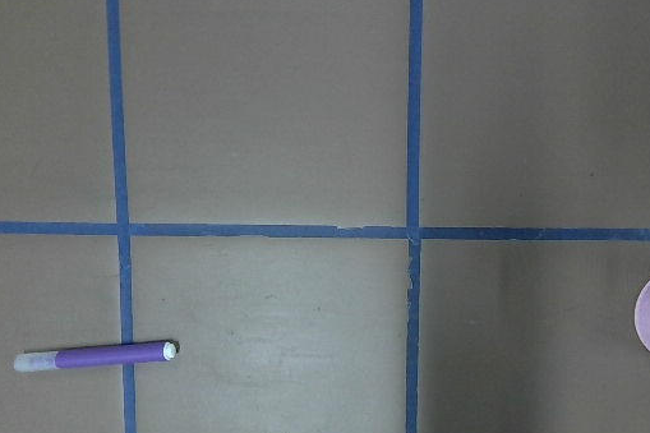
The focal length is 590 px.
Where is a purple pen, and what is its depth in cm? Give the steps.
Pixel: (146, 351)
Endpoints: (14, 363), (177, 350)
Size in the image = sqrt((177 - 14)**2 + (363 - 350)**2) = 164 px
Physical size ~ 13.9 cm
Distance from the camera = focal length * physical size / size in the image = 590 * 13.9 / 164 = 50.0 cm
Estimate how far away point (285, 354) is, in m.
0.500
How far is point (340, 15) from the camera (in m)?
0.466
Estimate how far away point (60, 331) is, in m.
0.500
